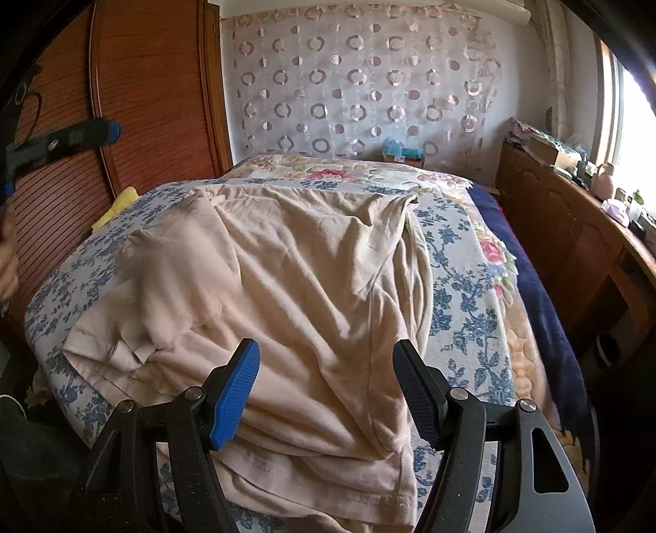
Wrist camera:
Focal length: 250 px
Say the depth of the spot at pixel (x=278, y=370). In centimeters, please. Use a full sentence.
The spot at pixel (x=278, y=370) appears at a camera distance of 16.2 cm.

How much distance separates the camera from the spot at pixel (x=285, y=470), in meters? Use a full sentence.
From the viewpoint of this photo, the spot at pixel (x=285, y=470) is 0.115 m away.

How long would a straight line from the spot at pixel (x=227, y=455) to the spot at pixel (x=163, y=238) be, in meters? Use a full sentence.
The distance of the spot at pixel (x=227, y=455) from the spot at pixel (x=163, y=238) is about 0.183 m.

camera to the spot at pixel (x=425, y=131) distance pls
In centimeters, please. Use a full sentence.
The camera is separated from the spot at pixel (x=425, y=131) by 166.2 cm.

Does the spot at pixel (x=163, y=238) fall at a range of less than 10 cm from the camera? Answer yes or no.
no

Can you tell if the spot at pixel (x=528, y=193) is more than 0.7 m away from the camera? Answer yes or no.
yes

